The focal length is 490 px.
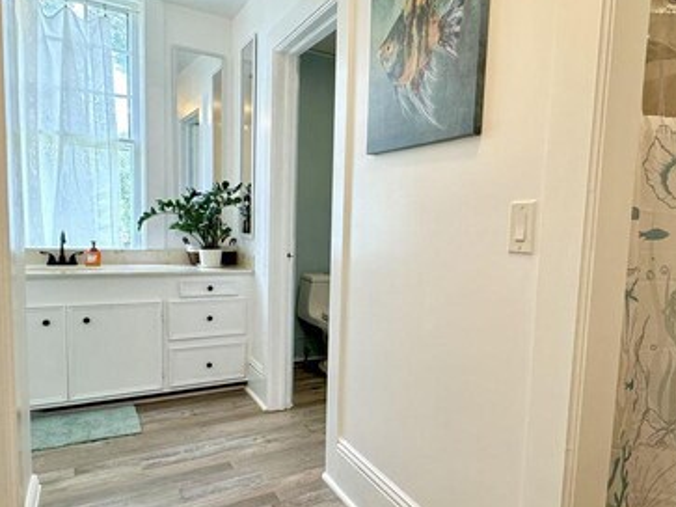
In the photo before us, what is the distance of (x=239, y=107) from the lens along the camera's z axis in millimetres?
3445

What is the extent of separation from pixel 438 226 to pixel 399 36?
0.64 metres

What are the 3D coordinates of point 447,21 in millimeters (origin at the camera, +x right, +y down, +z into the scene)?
(319, -653, 1393)

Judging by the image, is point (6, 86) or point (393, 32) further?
point (393, 32)

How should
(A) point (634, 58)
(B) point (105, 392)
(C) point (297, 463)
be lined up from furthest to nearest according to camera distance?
1. (B) point (105, 392)
2. (C) point (297, 463)
3. (A) point (634, 58)

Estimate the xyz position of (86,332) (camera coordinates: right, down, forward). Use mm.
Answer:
(-1364, 448, 2909)

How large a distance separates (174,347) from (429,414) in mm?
2040

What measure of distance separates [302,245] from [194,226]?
87 cm

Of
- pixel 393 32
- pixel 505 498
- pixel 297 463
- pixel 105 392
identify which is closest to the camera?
pixel 505 498

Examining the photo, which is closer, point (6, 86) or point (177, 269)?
point (6, 86)

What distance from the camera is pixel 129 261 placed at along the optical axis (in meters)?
3.40

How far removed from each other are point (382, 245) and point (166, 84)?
2357 mm

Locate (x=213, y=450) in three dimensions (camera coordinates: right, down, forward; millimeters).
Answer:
(-587, 958, 2431)

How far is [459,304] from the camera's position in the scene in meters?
1.37

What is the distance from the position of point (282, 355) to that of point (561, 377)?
208cm

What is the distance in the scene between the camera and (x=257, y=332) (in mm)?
3142

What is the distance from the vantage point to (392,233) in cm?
171

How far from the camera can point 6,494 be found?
1280 mm

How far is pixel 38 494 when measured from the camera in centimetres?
196

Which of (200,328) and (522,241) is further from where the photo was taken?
(200,328)

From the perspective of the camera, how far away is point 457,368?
137cm

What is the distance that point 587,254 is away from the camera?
964 millimetres

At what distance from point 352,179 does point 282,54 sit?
3.88 ft
